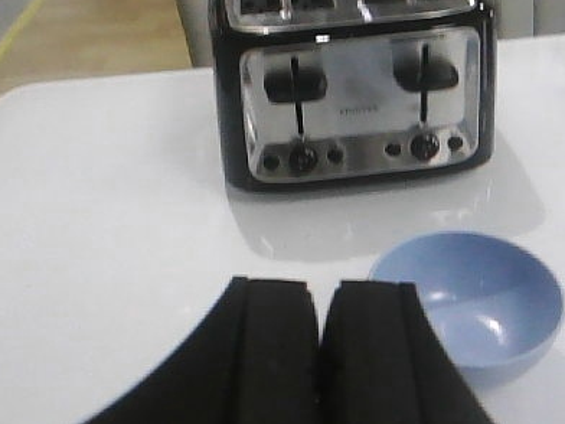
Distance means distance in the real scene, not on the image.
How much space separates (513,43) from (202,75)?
0.421 meters

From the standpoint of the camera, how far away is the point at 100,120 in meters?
0.857

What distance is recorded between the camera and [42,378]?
1.788ft

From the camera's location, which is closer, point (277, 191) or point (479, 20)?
point (479, 20)

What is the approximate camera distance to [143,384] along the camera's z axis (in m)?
0.086

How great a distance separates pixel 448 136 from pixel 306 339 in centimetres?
58.6

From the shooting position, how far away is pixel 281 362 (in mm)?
94

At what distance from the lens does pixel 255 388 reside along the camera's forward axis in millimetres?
88

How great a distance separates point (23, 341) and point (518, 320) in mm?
381

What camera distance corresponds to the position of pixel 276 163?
661 mm

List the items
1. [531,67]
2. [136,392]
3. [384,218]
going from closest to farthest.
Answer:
[136,392], [384,218], [531,67]

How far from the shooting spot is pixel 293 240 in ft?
2.102

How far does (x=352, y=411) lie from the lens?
0.271 feet

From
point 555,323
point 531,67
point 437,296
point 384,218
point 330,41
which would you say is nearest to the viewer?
point 555,323

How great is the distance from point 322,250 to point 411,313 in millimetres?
521

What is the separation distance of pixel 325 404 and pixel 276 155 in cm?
57.4

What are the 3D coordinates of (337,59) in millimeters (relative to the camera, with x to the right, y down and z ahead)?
(48, -132, 606)

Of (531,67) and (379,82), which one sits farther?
(531,67)

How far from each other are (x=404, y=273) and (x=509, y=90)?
0.394 m

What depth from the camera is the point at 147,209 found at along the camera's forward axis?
27.62 inches

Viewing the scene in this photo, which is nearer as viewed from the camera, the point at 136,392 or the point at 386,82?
the point at 136,392

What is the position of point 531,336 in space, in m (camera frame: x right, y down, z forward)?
(0.175, 0.088, 0.497)

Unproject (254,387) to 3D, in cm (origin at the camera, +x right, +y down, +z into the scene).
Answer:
(-0.3, 2.1, 8.8)
